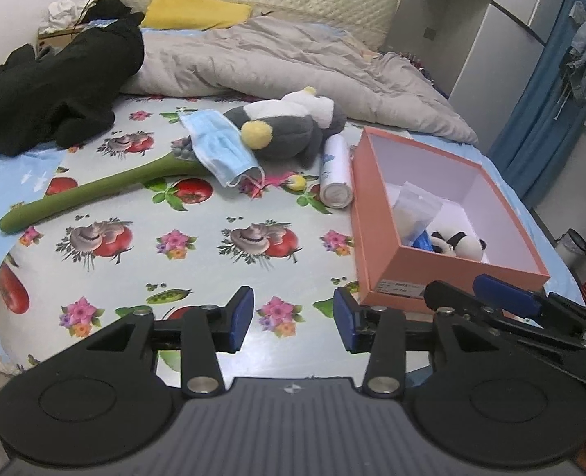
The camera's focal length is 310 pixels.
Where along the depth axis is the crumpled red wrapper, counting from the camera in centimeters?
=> Not in view
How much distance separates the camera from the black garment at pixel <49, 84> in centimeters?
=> 42.4
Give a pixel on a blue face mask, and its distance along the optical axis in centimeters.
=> <221, 150>, 50.2 centimetres
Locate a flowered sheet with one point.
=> <213, 260>
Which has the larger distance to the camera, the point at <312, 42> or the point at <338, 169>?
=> point at <312, 42>
